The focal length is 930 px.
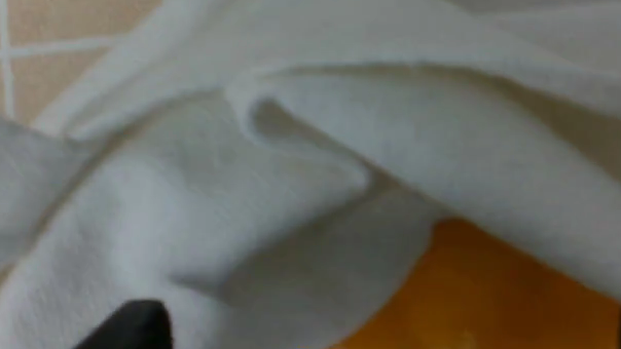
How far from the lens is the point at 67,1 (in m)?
0.226

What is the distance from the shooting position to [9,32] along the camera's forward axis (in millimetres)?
232

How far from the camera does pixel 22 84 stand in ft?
0.759

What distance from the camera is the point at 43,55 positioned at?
9.02 inches

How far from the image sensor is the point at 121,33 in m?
0.222
